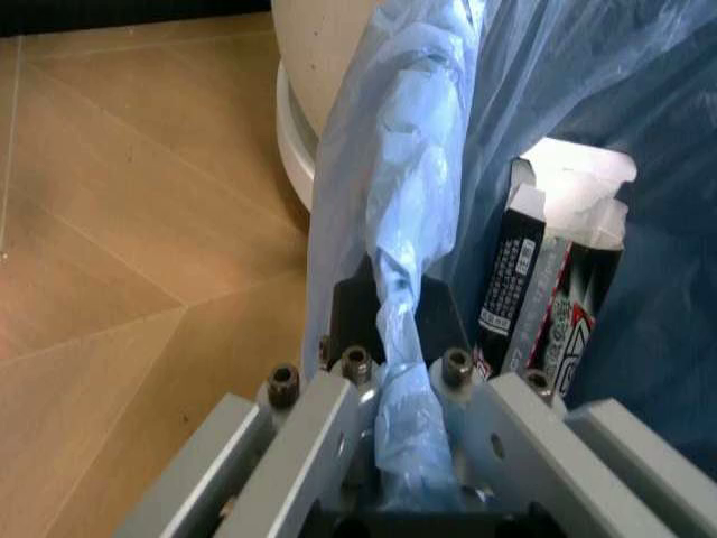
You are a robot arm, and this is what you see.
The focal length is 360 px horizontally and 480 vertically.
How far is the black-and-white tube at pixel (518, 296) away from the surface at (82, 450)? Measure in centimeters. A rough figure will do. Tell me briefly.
~43cm
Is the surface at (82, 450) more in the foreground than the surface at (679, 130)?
Nope.
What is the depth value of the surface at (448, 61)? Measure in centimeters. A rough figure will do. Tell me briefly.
I'd estimate 10cm.
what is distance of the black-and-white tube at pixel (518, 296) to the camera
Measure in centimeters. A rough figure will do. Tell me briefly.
About 20cm from the camera.
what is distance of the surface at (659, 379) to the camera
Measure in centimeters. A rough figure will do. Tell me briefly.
Roughly 19cm from the viewpoint.
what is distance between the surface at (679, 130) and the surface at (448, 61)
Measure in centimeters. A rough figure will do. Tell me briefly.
Roughly 15cm in a straight line.
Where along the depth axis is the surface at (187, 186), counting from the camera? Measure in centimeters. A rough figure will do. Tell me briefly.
Close to 52cm.
